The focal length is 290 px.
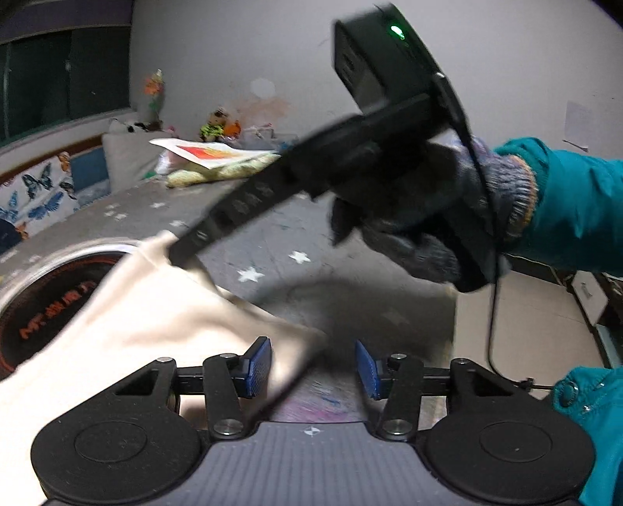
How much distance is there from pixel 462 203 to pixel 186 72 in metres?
2.443

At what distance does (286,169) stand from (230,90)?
2071 millimetres

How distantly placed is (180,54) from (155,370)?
2572 mm

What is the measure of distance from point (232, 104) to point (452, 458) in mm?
2157

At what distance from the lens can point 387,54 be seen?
0.313 feet

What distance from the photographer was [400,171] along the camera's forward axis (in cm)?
13.1

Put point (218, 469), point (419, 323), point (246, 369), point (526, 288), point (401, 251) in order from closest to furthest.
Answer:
1. point (218, 469)
2. point (246, 369)
3. point (401, 251)
4. point (419, 323)
5. point (526, 288)

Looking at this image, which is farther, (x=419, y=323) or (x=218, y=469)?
(x=419, y=323)

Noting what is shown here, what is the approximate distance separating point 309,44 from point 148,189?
150.1cm

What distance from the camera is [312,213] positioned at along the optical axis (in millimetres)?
400

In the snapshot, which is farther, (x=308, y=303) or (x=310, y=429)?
(x=308, y=303)

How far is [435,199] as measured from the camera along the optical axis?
0.127 m

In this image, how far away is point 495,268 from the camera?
0.475 ft

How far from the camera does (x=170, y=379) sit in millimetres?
80

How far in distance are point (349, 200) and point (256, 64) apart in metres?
1.965

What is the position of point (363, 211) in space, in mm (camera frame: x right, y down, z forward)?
(26, -33, 152)

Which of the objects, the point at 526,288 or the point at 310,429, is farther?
the point at 526,288

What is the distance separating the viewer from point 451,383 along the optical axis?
85mm

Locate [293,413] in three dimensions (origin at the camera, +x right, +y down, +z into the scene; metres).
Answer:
(-0.012, 0.079, 0.150)

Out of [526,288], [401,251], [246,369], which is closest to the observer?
[246,369]

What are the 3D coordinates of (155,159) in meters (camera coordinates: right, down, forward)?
(-1.077, -0.773, 1.654)

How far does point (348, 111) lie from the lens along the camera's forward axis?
149.1 cm

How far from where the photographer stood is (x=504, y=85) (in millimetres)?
1014
